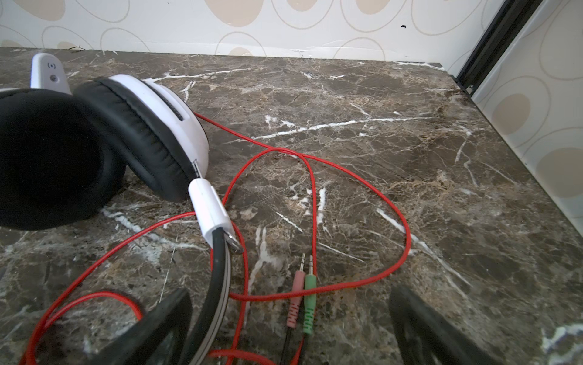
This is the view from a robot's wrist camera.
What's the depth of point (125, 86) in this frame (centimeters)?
13.8 centimeters
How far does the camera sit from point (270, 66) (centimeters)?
36.3 centimeters
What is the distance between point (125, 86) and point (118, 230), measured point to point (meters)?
0.118 meters
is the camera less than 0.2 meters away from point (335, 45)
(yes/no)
no
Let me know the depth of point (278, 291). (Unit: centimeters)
15.5 centimeters
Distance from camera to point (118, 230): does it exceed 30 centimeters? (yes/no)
no
